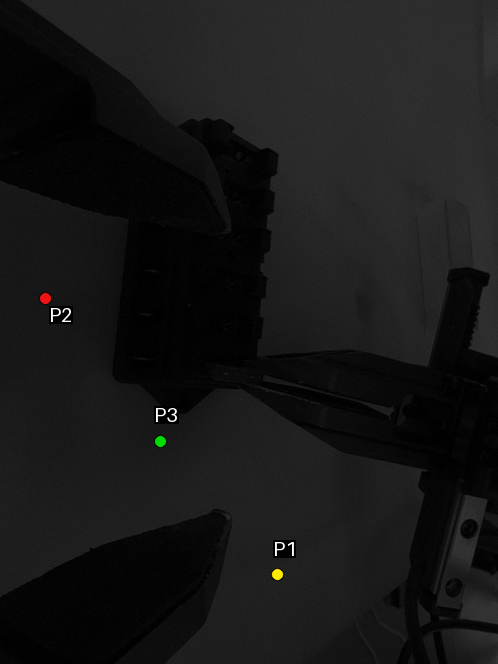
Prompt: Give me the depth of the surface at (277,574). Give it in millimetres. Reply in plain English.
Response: The surface at (277,574) is at a depth of 187 mm.

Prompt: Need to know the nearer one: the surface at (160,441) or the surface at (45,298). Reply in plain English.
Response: When the surface at (160,441) and the surface at (45,298) are compared by distance to the camera, the closer is the surface at (45,298).

